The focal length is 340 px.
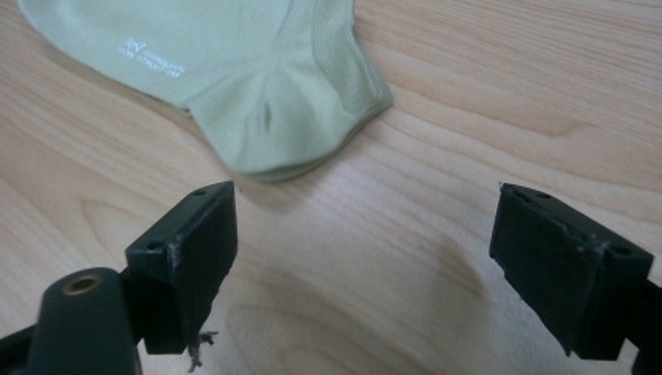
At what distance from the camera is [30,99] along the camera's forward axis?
0.527 feet

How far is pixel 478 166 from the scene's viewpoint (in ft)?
0.42

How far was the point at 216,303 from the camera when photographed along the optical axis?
11.1 centimetres

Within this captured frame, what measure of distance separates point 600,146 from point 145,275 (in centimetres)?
15.7

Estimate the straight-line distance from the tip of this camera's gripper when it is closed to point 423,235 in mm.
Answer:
26

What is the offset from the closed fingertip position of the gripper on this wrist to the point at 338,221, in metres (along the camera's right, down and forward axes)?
(-0.006, 0.006, 0.009)

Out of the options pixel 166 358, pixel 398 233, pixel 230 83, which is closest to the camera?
pixel 166 358

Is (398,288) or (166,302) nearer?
(166,302)

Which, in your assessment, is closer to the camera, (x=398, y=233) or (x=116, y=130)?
(x=398, y=233)

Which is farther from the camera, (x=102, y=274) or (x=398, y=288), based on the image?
(x=398, y=288)

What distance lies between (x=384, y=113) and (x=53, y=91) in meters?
0.16

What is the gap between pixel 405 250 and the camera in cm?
11.6

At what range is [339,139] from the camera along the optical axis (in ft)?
0.43

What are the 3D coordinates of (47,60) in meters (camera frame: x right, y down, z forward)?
(-0.145, -0.065, 0.173)

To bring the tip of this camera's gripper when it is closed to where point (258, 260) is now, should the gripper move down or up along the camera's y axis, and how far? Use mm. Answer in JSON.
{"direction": "down", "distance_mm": 19}

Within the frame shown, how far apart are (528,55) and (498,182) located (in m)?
0.07

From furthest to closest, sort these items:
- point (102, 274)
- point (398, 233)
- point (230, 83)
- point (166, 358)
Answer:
point (230, 83), point (398, 233), point (166, 358), point (102, 274)

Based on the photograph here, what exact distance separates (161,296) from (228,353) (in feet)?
0.17

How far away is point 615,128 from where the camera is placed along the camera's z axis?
0.13 meters

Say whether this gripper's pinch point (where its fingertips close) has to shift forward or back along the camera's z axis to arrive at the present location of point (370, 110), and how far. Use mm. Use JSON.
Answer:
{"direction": "forward", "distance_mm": 23}

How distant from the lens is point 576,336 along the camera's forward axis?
6.6 centimetres

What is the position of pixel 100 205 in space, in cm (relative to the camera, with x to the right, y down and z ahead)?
(-8.9, 0.7, 13.1)

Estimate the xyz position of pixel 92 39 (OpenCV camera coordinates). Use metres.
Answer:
(-0.118, -0.073, 0.167)

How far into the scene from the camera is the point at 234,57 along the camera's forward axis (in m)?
0.15

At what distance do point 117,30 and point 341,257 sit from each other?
0.525ft

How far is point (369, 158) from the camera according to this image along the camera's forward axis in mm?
133

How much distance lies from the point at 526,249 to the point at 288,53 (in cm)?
11.9
